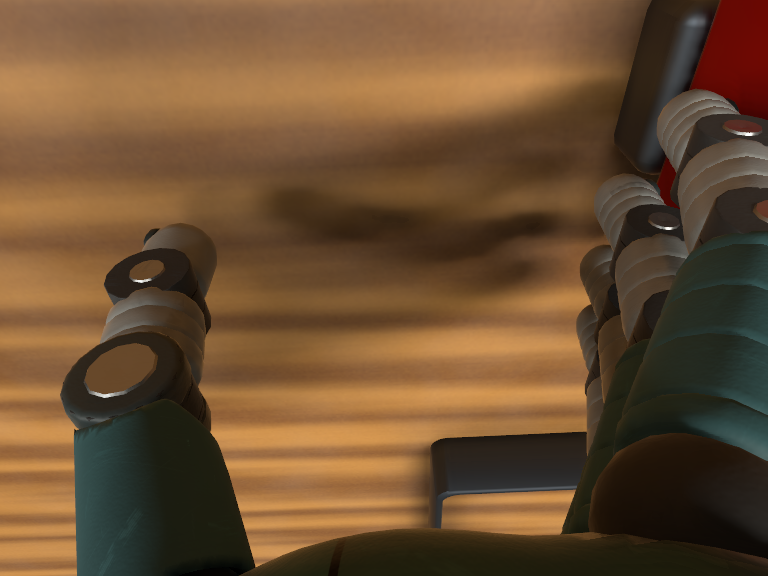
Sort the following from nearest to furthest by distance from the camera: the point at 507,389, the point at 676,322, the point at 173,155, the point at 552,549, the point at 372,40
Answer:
1. the point at 552,549
2. the point at 676,322
3. the point at 372,40
4. the point at 173,155
5. the point at 507,389

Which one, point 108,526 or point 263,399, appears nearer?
point 108,526

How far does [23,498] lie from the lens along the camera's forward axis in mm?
324

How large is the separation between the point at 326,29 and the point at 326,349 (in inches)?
5.50

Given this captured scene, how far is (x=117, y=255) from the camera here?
0.652 feet

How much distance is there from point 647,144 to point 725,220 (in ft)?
0.299

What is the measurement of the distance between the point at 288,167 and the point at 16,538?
0.374 meters

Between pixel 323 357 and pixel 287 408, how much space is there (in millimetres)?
46

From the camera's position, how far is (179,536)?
72mm

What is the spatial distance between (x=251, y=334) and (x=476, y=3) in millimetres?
161

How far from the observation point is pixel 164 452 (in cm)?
8.3

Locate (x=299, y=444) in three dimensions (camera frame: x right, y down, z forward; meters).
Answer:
(-0.049, 0.091, 0.290)

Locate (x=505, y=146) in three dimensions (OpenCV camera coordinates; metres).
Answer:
(0.042, -0.049, 0.172)

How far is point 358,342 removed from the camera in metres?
0.235

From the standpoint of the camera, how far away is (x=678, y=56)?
134 millimetres

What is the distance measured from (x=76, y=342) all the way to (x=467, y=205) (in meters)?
0.188

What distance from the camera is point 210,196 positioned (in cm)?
18.2

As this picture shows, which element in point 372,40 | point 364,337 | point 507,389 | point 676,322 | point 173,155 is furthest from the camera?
point 507,389

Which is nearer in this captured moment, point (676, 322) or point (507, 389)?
point (676, 322)

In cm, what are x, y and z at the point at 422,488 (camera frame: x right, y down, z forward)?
(2.5, 13.2, 32.6)

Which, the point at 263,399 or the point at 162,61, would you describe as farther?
the point at 263,399

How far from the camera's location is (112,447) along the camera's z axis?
0.083 metres

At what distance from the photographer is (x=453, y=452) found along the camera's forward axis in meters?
0.281
